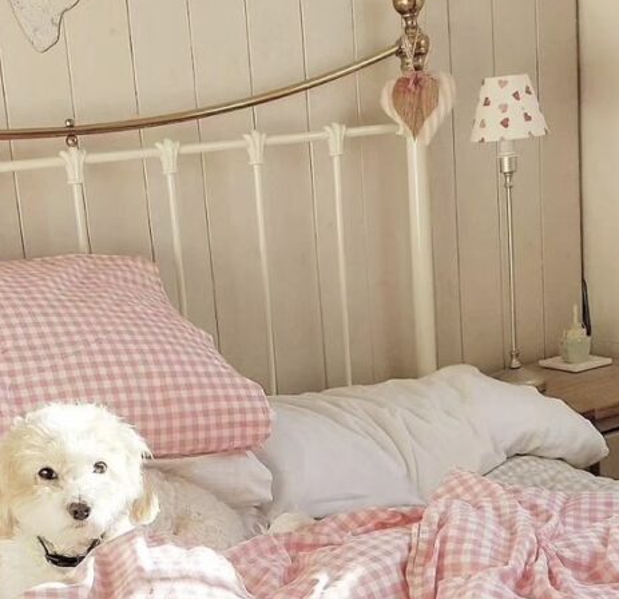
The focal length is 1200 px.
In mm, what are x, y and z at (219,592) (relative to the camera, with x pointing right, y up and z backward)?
(-88, -286, -1163)

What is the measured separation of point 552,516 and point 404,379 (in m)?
0.93

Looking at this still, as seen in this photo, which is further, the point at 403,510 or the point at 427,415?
the point at 427,415

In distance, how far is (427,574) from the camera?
4.23 ft

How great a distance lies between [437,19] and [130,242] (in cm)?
82

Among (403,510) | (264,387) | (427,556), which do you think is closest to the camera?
(427,556)

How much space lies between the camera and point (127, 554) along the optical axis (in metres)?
1.19

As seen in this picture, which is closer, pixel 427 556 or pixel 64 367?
pixel 427 556

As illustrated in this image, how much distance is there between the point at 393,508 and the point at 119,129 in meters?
0.84

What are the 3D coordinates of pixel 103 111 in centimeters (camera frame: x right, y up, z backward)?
(-36, 33, -206)

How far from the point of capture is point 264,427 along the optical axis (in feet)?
5.55

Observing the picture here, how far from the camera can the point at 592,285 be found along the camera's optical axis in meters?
2.77

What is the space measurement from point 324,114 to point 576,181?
71 cm

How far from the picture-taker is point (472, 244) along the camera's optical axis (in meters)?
2.58

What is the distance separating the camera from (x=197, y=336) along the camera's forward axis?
1.76 m

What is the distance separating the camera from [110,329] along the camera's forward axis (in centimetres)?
166

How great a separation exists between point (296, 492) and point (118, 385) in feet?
1.08

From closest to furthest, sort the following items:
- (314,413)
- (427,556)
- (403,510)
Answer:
(427,556)
(403,510)
(314,413)

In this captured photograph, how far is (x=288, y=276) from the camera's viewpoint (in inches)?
91.2

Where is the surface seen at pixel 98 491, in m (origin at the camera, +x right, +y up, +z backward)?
(-0.24, -0.21, -1.32)

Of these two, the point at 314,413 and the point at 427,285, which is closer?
the point at 314,413

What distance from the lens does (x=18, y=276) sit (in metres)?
1.72

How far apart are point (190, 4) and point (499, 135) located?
641mm
